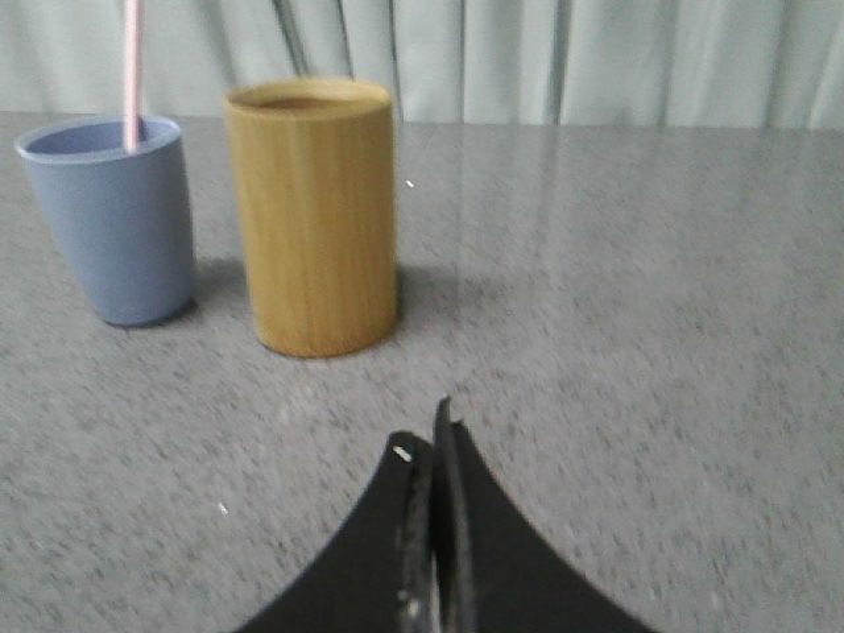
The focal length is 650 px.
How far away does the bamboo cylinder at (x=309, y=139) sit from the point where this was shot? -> 28.0 cm
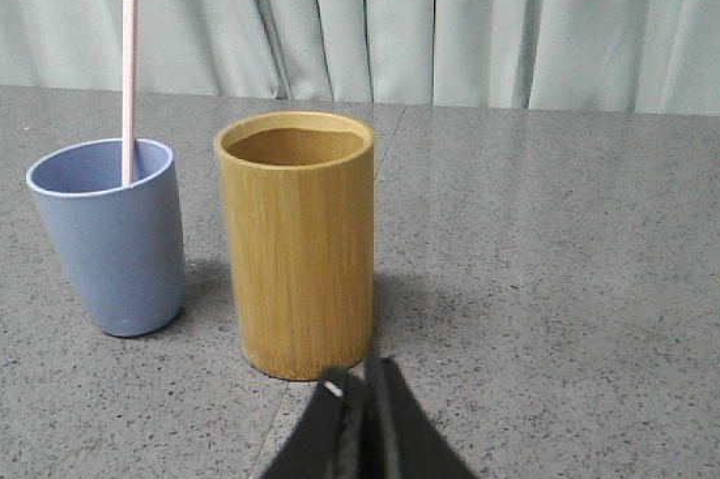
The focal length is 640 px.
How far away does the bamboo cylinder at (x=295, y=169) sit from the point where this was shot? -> 29.4 cm
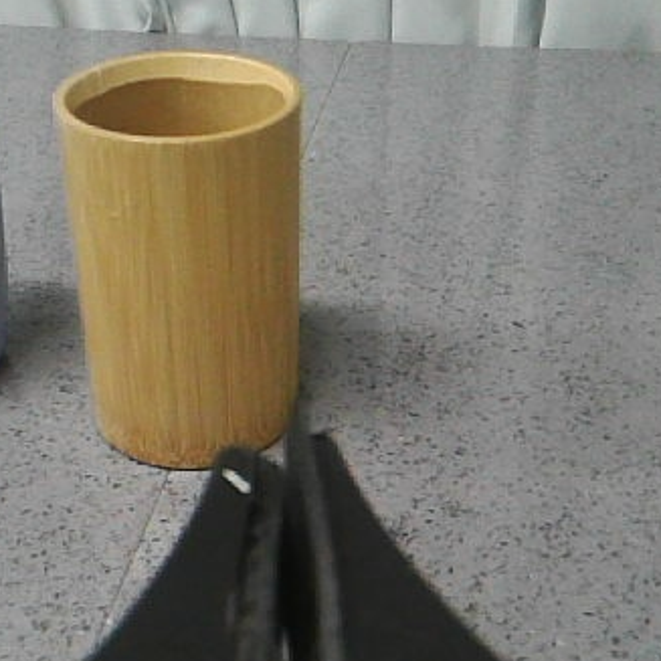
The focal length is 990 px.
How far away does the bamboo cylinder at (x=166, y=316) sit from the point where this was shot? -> 32.3 cm
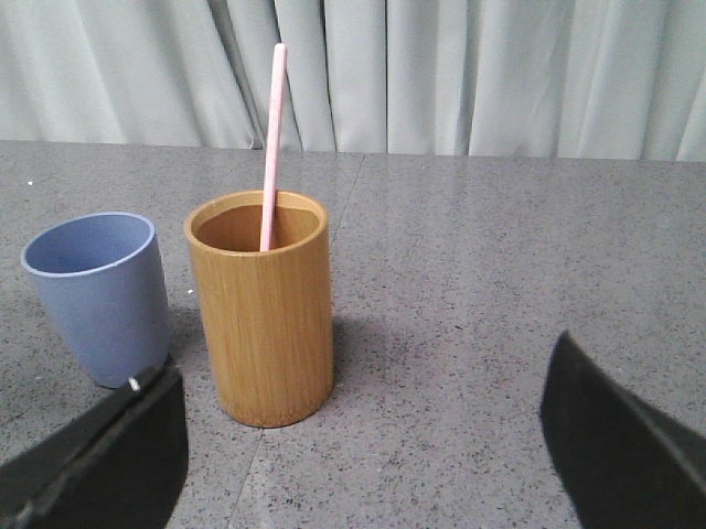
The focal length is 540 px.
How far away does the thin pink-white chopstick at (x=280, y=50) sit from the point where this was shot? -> 33.3 cm
